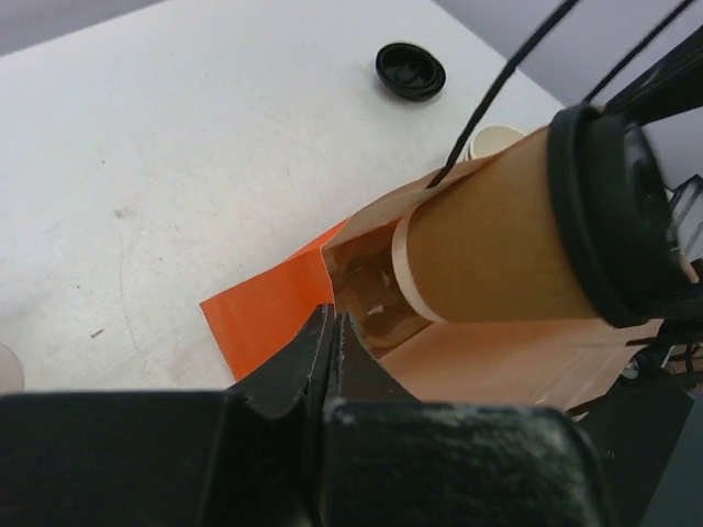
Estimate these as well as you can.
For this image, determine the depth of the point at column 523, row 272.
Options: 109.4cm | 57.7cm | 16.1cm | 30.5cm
16.1cm
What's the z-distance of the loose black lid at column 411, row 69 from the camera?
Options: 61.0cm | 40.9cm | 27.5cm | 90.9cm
61.0cm
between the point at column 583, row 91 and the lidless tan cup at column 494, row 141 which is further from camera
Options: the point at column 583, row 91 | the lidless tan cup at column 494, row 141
the point at column 583, row 91
